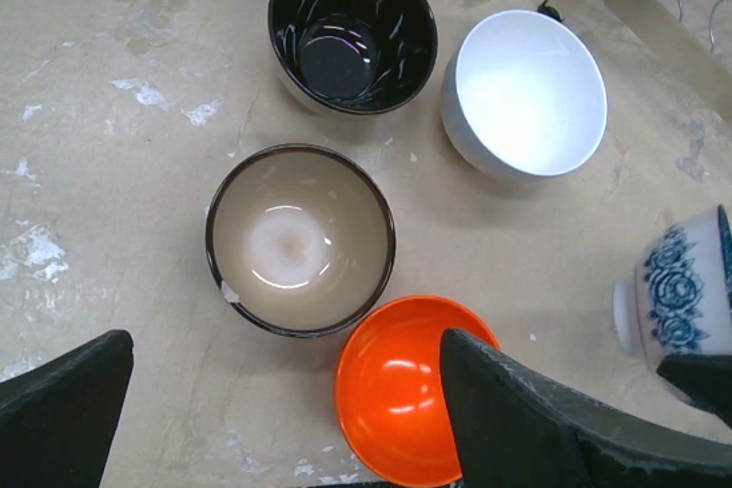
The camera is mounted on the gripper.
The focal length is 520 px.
How far are the pincers' tips from the blue-and-white patterned bowl at pixel <673, 308>?
22.5 centimetres
Give the along-axis distance from the fingertip plane to the black bowl at pixel <353, 31>.
28.6 centimetres
What is the current distance between the fingertips and the tan-brown bowl at pixel <299, 221>?
20.6 centimetres
How far is the plain white bowl at pixel <522, 91> in front of your fingers, counting only the direction they point?
27.0 centimetres
The gripper needs to line up with the plain white bowl at pixel <522, 91>; what side-to-side move does that take?
16.8 centimetres to the right
